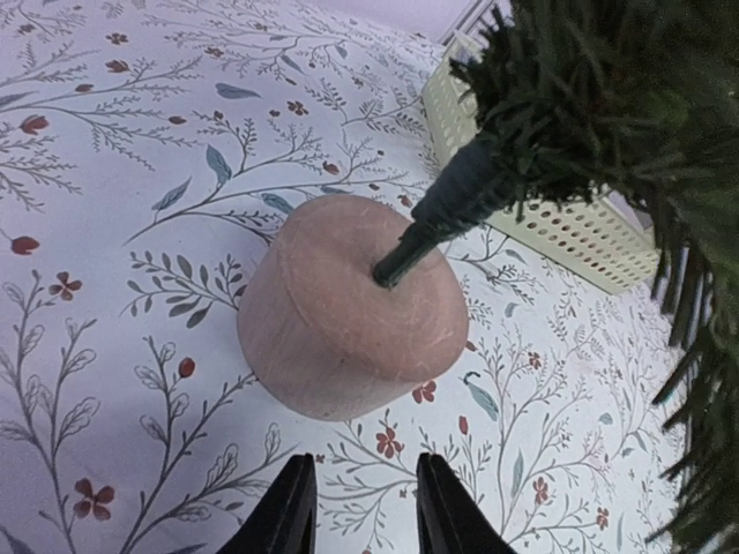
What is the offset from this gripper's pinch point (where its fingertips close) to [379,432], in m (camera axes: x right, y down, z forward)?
(0.005, 0.015, 0.061)

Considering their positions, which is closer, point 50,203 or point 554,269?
point 50,203

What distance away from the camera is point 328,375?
0.117m

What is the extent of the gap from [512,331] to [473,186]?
0.177 metres

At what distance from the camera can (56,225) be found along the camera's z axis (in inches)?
4.87

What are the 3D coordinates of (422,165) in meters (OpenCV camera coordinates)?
(0.044, -0.084, 0.303)

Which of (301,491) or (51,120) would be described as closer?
(301,491)

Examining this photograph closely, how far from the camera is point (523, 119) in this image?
7.5 cm

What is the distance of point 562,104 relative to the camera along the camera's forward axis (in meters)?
0.066

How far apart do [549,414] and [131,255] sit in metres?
0.244

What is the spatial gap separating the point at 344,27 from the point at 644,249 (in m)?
0.427

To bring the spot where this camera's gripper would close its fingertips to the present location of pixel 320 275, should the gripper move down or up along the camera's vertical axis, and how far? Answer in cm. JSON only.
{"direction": "up", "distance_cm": 5.1}

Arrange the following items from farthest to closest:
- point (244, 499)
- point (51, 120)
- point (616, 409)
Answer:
point (616, 409)
point (51, 120)
point (244, 499)

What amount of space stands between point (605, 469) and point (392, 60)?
46.7cm

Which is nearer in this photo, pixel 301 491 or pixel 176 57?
pixel 301 491

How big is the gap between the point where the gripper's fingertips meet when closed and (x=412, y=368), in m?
0.036

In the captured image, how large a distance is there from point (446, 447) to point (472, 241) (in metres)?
0.157

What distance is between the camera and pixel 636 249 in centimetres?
33.3

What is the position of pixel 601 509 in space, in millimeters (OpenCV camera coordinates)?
(156, 158, 196)

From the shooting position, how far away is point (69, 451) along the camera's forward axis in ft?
0.294

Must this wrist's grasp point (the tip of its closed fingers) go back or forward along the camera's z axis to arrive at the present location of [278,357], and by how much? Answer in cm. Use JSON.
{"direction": "forward", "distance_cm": 3.1}

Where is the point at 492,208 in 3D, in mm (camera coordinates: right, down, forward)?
(32, -16, 97)

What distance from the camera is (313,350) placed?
0.112 m

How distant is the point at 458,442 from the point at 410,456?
0.031 meters

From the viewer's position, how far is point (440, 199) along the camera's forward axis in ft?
0.339

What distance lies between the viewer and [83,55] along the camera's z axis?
6.91 inches

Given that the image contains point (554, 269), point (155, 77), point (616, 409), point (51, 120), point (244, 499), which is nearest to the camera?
point (244, 499)
